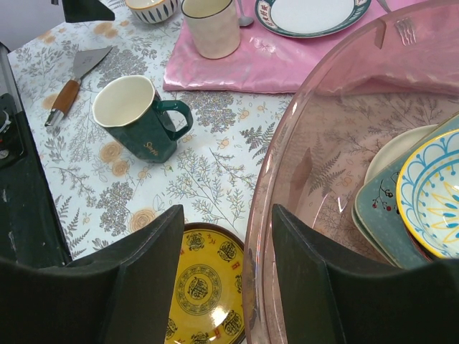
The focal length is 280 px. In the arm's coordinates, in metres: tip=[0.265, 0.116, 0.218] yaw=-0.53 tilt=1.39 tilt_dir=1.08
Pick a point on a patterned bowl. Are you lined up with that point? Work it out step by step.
Patterned bowl: at (427, 189)
Going straight down, the gripper lands at: (241, 238)
Error right in the image: about 0.156 m
Error up in the image: about 0.054 m
Image right, in the arm's axes = (cos(yaw), sin(yaw)) = (cos(-0.53), sin(-0.53)) = (0.863, -0.506)
Image up, in the arm's axes = (-sin(yaw), cos(yaw)) = (0.506, 0.863)
Move = error right * image right + error up * image up = 0.156 * (0.863, -0.506) + 0.054 * (0.506, 0.863) = (0.162, -0.032) m
New position = tip + move = (0.265, 0.116) + (0.162, -0.032) = (0.427, 0.084) m
Length of the move = sqrt(0.162^2 + (-0.032)^2) = 0.165 m
Lined up (within 0.02 m)? 0.165 >= 0.02, so no
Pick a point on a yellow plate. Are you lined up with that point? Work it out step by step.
Yellow plate: at (206, 307)
Going straight down, the gripper lands at: (241, 238)
Error right in the image: about -0.063 m
Error up in the image: about -0.031 m
Image right, in the arm's axes = (cos(yaw), sin(yaw)) = (cos(-0.53), sin(-0.53)) = (0.863, -0.506)
Image up, in the arm's axes = (-sin(yaw), cos(yaw)) = (0.506, 0.863)
Move = error right * image right + error up * image up = -0.063 * (0.863, -0.506) + (-0.031) * (0.506, 0.863) = (-0.070, 0.005) m
New position = tip + move = (0.265, 0.116) + (-0.070, 0.005) = (0.195, 0.121) m
Length of the move = sqrt((-0.070)^2 + 0.005^2) = 0.070 m
Lined up (within 0.02 m)? 0.070 >= 0.02, so no
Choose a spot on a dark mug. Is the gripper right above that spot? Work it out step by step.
Dark mug: at (128, 107)
Going straight down, the gripper lands at: (241, 238)
Error right in the image: about -0.148 m
Error up in the image: about 0.188 m
Image right, in the arm's axes = (cos(yaw), sin(yaw)) = (cos(-0.53), sin(-0.53)) = (0.863, -0.506)
Image up, in the arm's axes = (-sin(yaw), cos(yaw)) = (0.506, 0.863)
Move = error right * image right + error up * image up = -0.148 * (0.863, -0.506) + 0.188 * (0.506, 0.863) = (-0.033, 0.237) m
New position = tip + move = (0.265, 0.116) + (-0.033, 0.237) = (0.232, 0.353) m
Length of the move = sqrt((-0.033)^2 + 0.237^2) = 0.239 m
Lined up (within 0.02 m)? 0.239 >= 0.02, so no
